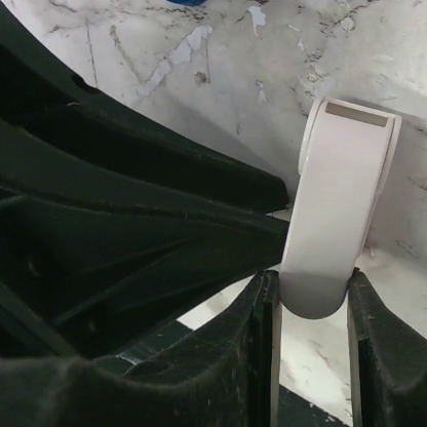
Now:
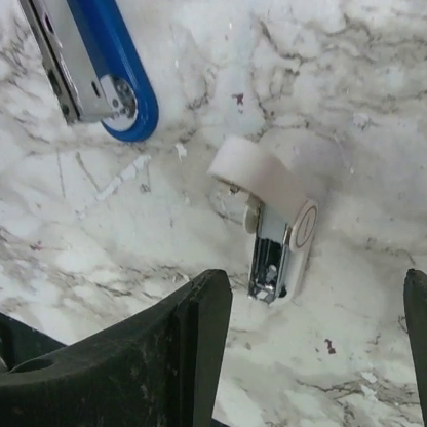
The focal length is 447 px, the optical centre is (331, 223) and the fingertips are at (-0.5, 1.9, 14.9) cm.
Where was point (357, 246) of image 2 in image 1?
out of view
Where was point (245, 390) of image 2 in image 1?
[324, 358]
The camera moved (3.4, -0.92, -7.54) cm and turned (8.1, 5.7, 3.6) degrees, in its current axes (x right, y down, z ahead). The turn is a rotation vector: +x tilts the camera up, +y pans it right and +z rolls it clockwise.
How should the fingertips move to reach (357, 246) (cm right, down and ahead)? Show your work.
In image 1: out of view, so can't triangulate
Depth ≈ 21.7 cm
Right of the camera = (x - centre x) · depth / focal length = (357 - 331) · 21.7 / 447 = 1.3 cm
Down from the camera = (y - centre y) · depth / focal length = (246 - 223) · 21.7 / 447 = 1.1 cm
From the fingertips = (right, down, depth) - fingertips = (1.3, 1.1, 21.7) - (-0.5, 1.9, 14.9) = (1.8, -0.8, 6.8) cm
Between the fingers? no
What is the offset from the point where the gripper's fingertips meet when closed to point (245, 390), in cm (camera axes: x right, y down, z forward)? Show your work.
In image 1: (324, 358)
Lens distortion: small
Without the rotation = (324, 358) rotated by (-8.1, -5.7, -3.6) degrees = (289, 433)
Shift in x = 289 - 245 = 44 px
Pixels from centre = 289 - 331 = -42 px
Depth = (focal length · move right - pixels from centre · move ahead) / shift = (447 · 3.4 - (-42) · (-7.54)) / 44 = (1519.8 - 316.68) / 44 = 1203.12 / 44 = 27.3 cm
Right of the camera = (x - centre x) · depth / focal length = (245 - 331) · 27.3 / 447 = -5.3 cm
Down from the camera = (y - centre y) · depth / focal length = (390 - 223) · 27.3 / 447 = 10.2 cm
From the fingertips = (right, down, depth) - fingertips = (-5.3, 10.2, 27.3) - (-0.5, 1.9, 14.9) = (-4.8, 8.3, 12.4) cm
Between the fingers? no
